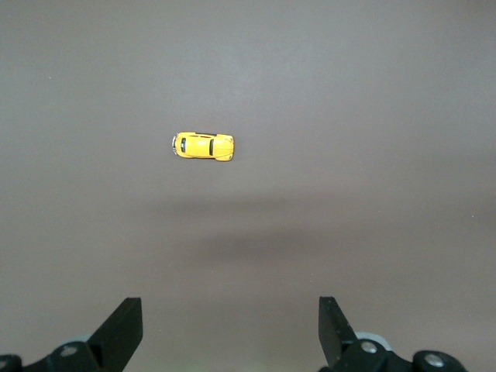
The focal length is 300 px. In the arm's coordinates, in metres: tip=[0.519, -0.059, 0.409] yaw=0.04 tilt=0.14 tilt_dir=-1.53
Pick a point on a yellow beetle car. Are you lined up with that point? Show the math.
Yellow beetle car: at (190, 145)
Spot straight below the gripper: (245, 172)
Offset right in the picture ≈ -0.097 m
Offset up in the picture ≈ 0.056 m
Picture right, in the arm's axes = (cos(yaw), sin(yaw)) = (cos(0.04), sin(0.04)) = (0.999, 0.040)
Picture up, in the arm's axes = (-sin(yaw), cos(yaw)) = (-0.040, 0.999)
Move = offset right · picture right + offset up · picture up = -0.097 · (0.999, 0.040) + 0.056 · (-0.040, 0.999) = (-0.099, 0.052) m
New position = tip + move = (0.519, -0.059) + (-0.099, 0.052) = (0.420, -0.007) m
Length of the move = √((-0.099)² + 0.052²) = 0.112 m
Lined up (within 0.02 m)? 0.112 ≥ 0.02, so no
